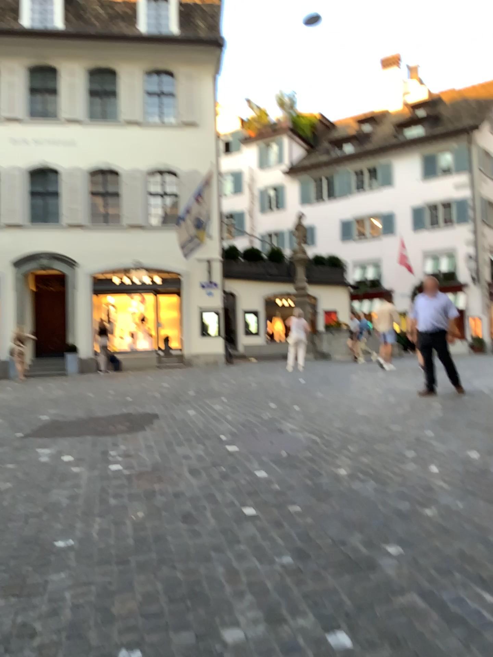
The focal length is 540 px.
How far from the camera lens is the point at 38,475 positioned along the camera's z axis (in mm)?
4617

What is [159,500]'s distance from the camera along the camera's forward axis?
3934mm

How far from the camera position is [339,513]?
144 inches

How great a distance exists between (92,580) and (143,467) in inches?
80.0

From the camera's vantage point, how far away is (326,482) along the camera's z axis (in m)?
4.30

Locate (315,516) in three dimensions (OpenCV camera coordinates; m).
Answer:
(0.47, 1.31, 3.62)

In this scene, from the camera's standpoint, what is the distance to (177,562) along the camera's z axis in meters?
2.94

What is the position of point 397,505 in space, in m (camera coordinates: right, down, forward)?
(1.07, 1.30, 3.79)

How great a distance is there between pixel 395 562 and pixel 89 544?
176 centimetres

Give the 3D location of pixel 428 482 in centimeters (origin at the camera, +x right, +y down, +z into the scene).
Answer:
(144, 127, 424)

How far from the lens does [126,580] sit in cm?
274

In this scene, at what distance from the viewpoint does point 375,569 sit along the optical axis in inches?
113

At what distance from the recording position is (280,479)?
4375 mm

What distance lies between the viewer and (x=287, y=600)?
2.56 metres
